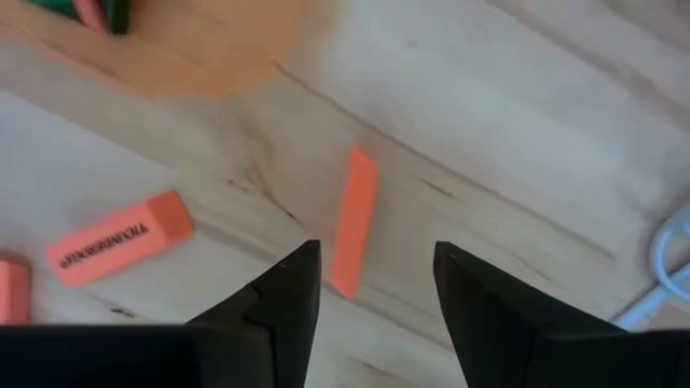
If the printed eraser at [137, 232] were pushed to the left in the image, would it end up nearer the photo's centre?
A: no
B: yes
A
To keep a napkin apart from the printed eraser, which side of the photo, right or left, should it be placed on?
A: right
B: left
A
